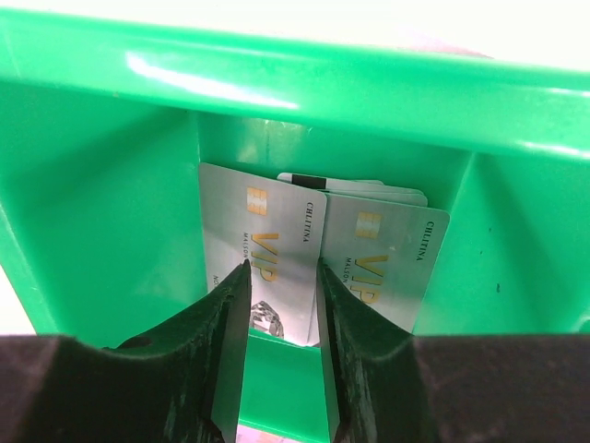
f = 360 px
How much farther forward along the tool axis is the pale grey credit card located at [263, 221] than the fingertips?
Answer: About 0.013 metres along the axis.
